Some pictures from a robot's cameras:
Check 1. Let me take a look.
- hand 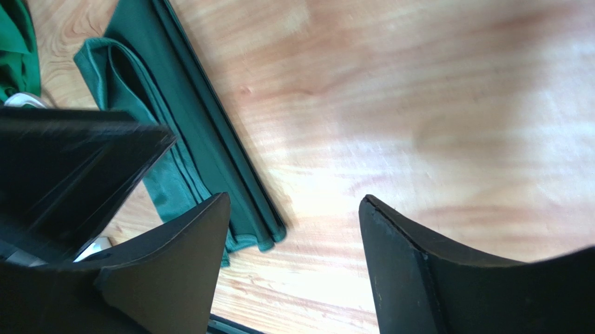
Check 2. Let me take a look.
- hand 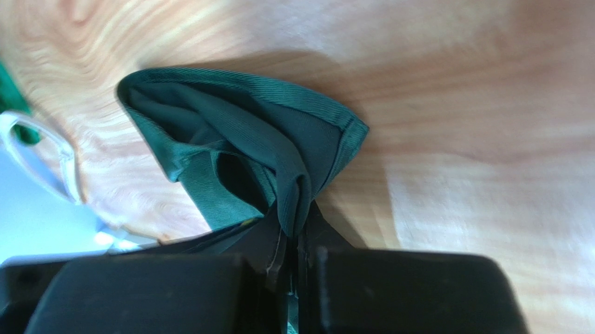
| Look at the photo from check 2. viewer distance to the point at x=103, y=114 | 9.8 inches |
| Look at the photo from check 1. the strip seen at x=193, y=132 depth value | 10.9 inches |
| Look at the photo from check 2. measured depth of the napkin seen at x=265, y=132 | 5.0 inches |
